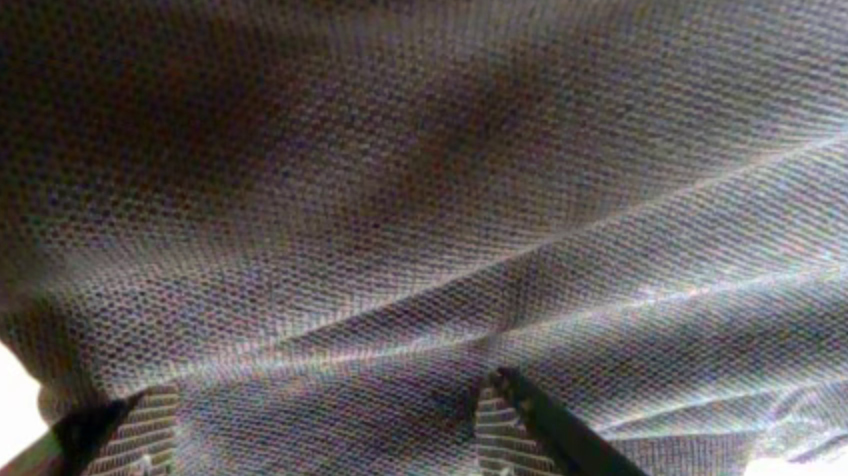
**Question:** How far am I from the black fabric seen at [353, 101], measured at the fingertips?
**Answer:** 2 in

